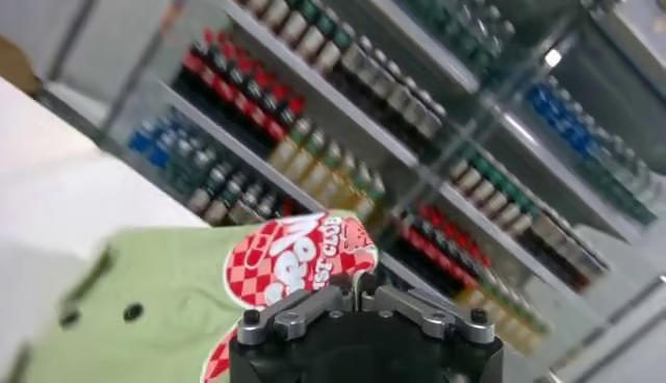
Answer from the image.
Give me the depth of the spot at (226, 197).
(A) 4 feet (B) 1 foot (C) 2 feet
(A) 4 feet
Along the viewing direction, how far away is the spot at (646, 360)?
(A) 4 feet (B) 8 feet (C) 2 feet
(B) 8 feet
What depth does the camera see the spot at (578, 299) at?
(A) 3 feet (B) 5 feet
(B) 5 feet
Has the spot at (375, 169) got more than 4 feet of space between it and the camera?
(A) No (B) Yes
(B) Yes
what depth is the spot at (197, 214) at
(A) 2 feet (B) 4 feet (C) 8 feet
(B) 4 feet
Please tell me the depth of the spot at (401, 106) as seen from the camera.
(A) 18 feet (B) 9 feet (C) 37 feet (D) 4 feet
(D) 4 feet
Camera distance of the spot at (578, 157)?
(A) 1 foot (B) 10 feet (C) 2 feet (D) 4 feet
(D) 4 feet
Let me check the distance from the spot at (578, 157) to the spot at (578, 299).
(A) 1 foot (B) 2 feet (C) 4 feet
(B) 2 feet
